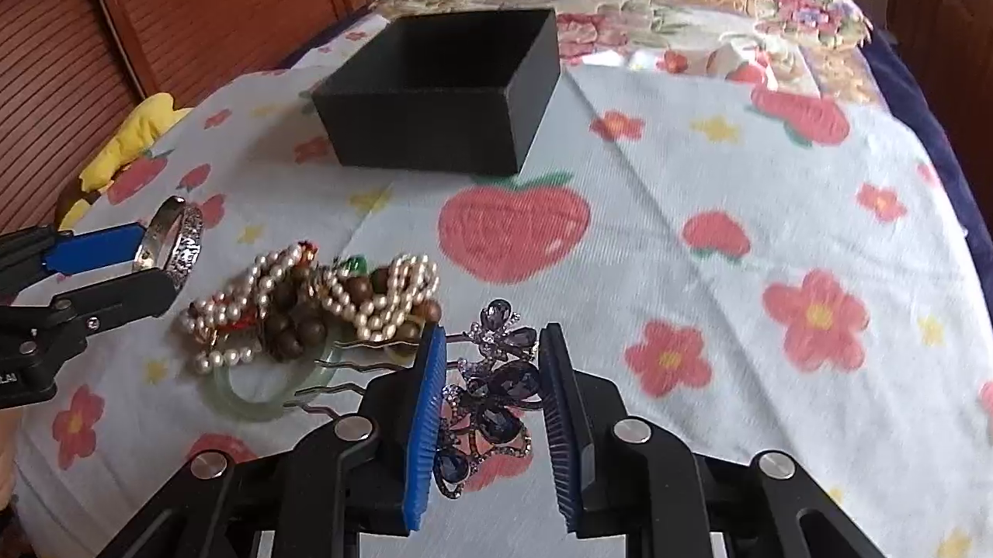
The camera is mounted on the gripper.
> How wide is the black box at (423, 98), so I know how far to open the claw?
6.0 in
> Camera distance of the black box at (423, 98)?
9.8 in
